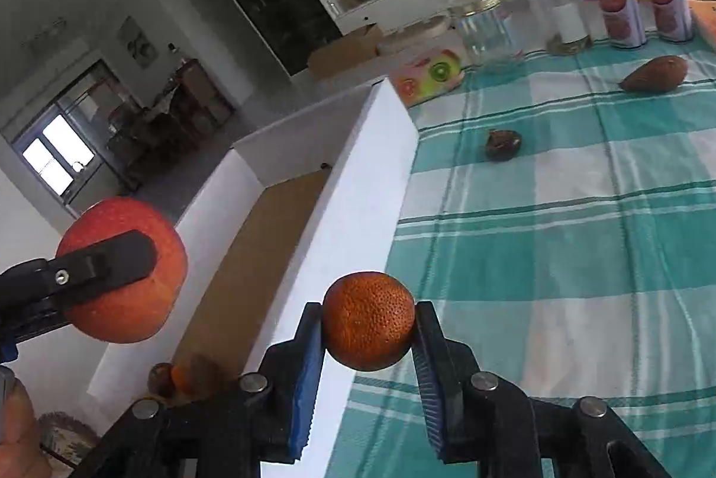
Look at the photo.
Query: How far into the scene is the little round brown-orange fruit seen at <365, 308>, counting from the camera?
(A) 10.9 centimeters (B) 6.8 centimeters
Result: (A)
Query: Would the little round brown-orange fruit seen at <365, 308> make it through a 1.2 centimeters-wide passage?
(A) No (B) Yes
Result: (A)
Query: Looking at this photo, what's the depth of the apple seen at <132, 313>?
(A) 8.4 centimeters (B) 12.0 centimeters (C) 17.2 centimeters
Result: (B)
Query: Calculate the distance from the apple seen at <132, 313> to the little round brown-orange fruit seen at <365, 308>.
(A) 4.5 centimeters (B) 9.4 centimeters (C) 19.5 centimeters (D) 40.3 centimeters
Result: (B)
